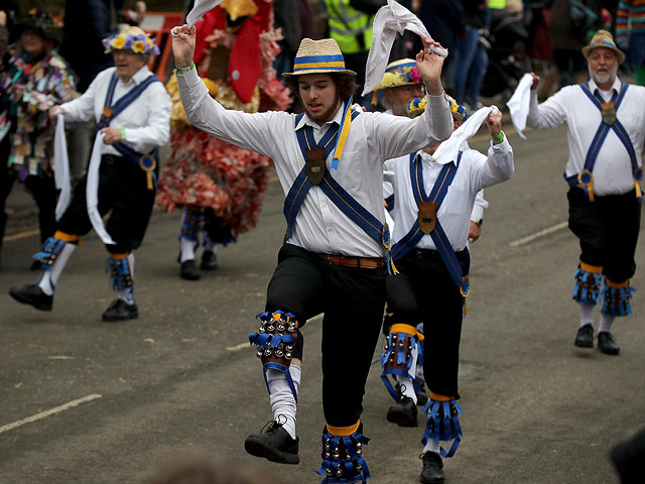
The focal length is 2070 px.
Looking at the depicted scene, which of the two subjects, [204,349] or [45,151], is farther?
[45,151]

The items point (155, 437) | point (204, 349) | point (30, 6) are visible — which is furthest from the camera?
point (30, 6)

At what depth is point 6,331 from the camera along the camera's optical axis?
1562 centimetres

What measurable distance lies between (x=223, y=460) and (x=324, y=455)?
5878 millimetres

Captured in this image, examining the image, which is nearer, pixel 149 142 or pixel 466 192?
pixel 466 192

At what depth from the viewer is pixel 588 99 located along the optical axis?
1485 centimetres

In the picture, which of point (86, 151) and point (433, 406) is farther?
point (86, 151)

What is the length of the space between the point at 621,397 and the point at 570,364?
1324 mm

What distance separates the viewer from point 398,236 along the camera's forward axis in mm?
11326

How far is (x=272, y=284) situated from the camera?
940 centimetres

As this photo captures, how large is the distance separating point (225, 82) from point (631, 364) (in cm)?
539

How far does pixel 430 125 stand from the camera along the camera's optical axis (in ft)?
30.3

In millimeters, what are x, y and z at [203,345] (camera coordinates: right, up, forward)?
(-873, -755, 15169)

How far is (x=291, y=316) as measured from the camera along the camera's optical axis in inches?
360

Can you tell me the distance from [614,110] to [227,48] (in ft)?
15.2

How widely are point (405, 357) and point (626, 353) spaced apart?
3998 millimetres

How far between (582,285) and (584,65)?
17239 millimetres

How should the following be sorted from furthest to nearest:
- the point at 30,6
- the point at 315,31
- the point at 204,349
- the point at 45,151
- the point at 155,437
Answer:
the point at 315,31
the point at 30,6
the point at 45,151
the point at 204,349
the point at 155,437

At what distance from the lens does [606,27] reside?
3485 centimetres

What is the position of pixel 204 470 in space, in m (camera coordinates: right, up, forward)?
(-0.22, -0.43, 3.90)

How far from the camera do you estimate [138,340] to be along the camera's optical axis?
50.4ft

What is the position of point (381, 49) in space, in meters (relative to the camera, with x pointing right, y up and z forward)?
(0.28, 0.91, 9.86)

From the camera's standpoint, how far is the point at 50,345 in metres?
15.1
